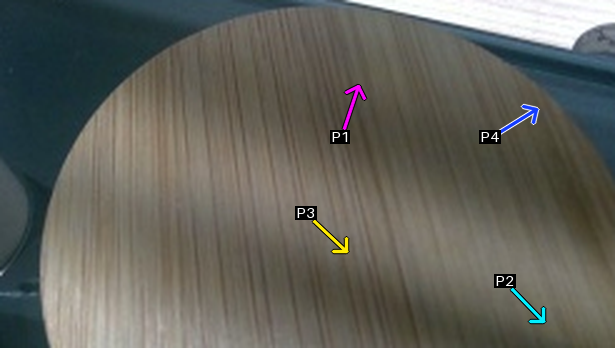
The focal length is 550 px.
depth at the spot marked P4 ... 8cm.
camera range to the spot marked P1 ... 8cm.
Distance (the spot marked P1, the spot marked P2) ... 4cm.
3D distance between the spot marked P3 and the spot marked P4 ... 3cm.
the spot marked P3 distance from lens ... 7cm.
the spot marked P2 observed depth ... 7cm.
